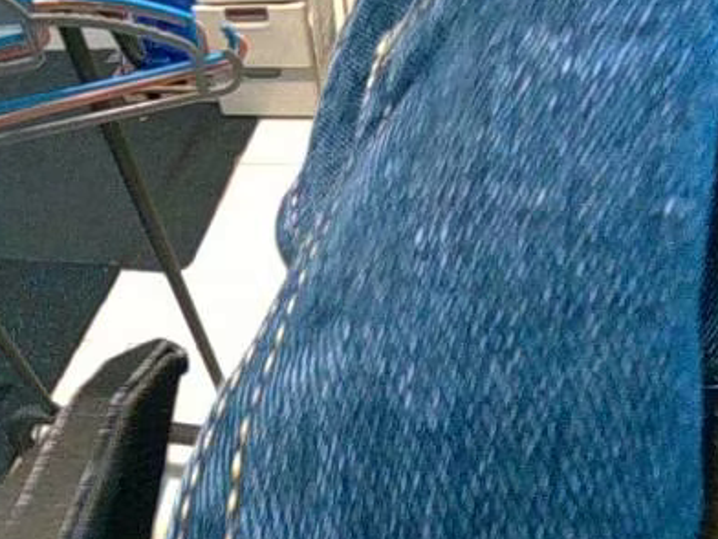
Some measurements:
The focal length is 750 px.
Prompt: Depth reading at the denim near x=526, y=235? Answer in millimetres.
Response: 78 millimetres

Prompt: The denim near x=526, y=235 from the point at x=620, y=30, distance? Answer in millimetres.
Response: 24 millimetres

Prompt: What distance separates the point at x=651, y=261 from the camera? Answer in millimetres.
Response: 74 millimetres

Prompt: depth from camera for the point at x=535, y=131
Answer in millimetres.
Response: 80 millimetres

